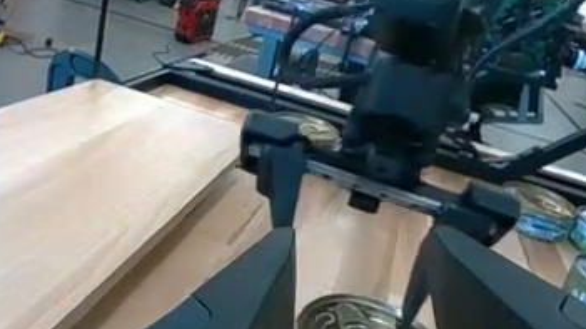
Identify whichever of the point at (157, 189) and the point at (141, 241) lies farther from the camera.
the point at (157, 189)
Tell me how far it is between the point at (484, 221) and the point at (85, 179). Answer in cm. A rough figure will do. Write numbers in words.
twenty-eight centimetres
What's the range from the camera to the point at (570, 232), in cm? A rough figure will do. Write numbers in words.
sixty centimetres
depth of the point at (484, 221)
Answer in cm. A rough figure will do. Write numbers in words.
thirty-two centimetres
What's the distance from my viewpoint to the point at (85, 179), in cm? A rough figure will do. Write numbers in words.
forty centimetres
Is the distance from the camera to the point at (247, 303) smaller than the distance from the camera to the point at (7, 0)? Return a boolean.
true
Tell me the distance between the point at (247, 303) and the point at (157, 189). Answer in cm. A rough figure will do. Write numbers in words.
thirty-five centimetres
